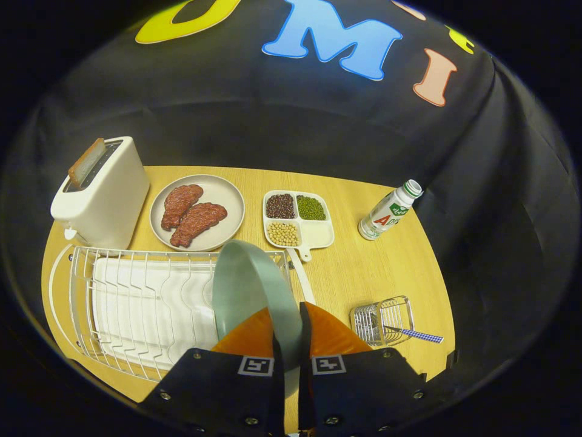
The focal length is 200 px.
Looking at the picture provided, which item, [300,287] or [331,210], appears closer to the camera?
[300,287]

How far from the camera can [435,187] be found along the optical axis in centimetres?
72.9

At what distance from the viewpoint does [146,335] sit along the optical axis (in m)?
0.206

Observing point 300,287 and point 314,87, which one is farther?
point 314,87

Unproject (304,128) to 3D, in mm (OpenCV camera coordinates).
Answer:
(37, -299, 524)

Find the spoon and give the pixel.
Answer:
(416, 334)

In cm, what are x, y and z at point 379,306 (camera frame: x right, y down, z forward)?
(14.2, 15.9, 26.6)

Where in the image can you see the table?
[373,273]

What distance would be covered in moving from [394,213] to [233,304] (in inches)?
14.19

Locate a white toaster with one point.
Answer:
(100,194)

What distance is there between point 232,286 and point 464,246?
99.7 cm

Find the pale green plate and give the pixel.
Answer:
(249, 288)

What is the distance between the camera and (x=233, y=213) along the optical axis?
406 millimetres

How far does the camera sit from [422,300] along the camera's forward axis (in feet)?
1.288

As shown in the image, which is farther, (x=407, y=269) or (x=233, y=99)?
(x=407, y=269)

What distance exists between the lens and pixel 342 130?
0.544 metres

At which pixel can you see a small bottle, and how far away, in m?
(388, 212), 0.389 m

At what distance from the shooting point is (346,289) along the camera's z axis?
1.222ft

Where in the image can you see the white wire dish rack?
(143, 303)

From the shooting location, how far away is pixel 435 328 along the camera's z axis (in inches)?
13.49

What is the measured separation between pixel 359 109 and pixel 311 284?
55.3 centimetres

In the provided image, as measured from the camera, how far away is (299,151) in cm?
59.2

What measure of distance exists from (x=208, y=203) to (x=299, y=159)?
13.91 inches
